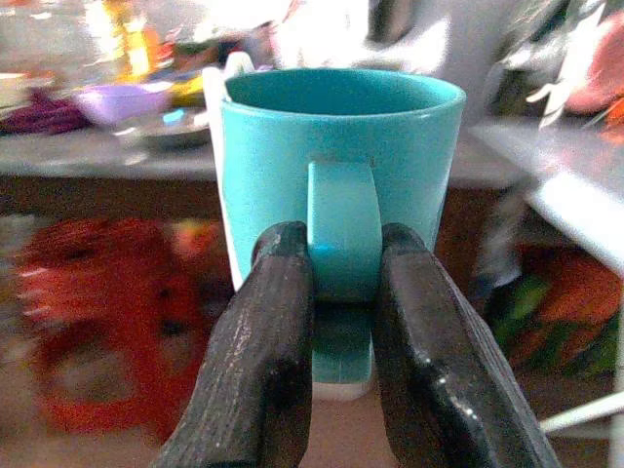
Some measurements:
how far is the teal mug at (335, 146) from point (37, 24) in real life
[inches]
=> about 51.1 inches
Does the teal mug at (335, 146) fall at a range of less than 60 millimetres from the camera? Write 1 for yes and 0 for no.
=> 0
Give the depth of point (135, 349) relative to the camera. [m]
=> about 0.844 metres
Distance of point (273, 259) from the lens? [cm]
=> about 7.4 centimetres
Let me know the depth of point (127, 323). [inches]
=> about 32.7 inches
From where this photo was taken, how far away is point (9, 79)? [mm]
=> about 758 millimetres
